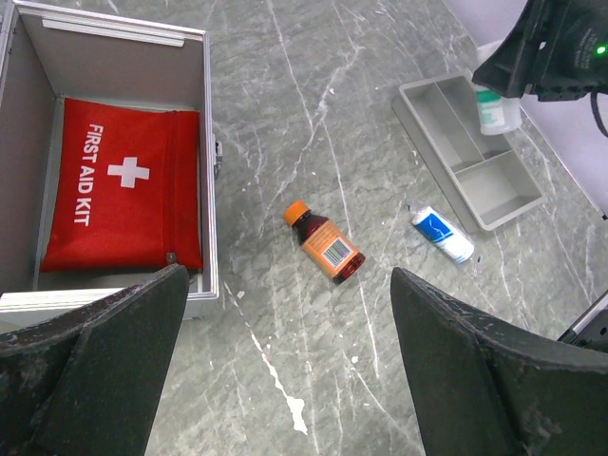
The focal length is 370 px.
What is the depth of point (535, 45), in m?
0.337
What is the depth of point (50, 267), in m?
0.321
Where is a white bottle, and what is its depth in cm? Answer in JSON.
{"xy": [435, 228], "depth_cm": 46.5}
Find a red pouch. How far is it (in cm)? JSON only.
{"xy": [127, 201], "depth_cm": 34.5}
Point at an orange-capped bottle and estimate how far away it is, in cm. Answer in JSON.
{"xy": [321, 239], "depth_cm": 39.6}
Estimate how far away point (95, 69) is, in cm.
36.8
